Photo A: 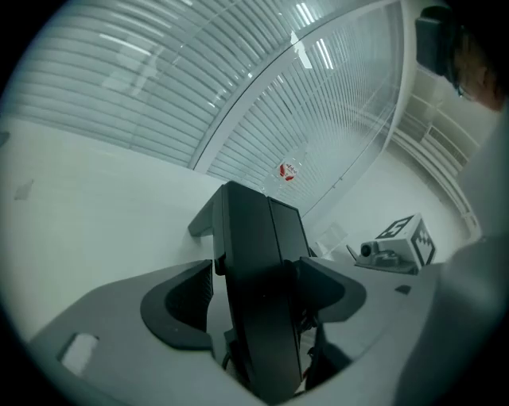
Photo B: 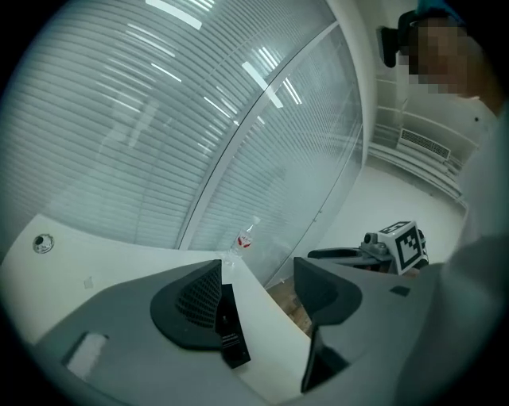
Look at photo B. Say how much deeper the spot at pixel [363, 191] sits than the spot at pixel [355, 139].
by 659mm

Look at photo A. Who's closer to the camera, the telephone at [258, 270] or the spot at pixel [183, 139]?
The telephone at [258, 270], I think.

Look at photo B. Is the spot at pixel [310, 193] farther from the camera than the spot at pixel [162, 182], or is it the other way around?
The more distant is the spot at pixel [310, 193].

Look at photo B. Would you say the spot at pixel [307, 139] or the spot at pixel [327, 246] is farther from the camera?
Farther: the spot at pixel [327, 246]

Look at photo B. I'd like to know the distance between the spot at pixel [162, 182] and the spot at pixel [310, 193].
Just about 896mm.

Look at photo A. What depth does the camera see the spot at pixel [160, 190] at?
It's about 174mm away.

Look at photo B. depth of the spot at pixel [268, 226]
Around 730mm.

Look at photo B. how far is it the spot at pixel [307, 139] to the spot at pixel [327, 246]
Around 1878mm.

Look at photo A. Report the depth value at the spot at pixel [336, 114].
Looks like 432mm.

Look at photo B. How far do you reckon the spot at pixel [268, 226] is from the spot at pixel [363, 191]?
They're about 2092mm apart.

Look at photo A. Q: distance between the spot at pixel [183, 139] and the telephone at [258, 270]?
315mm

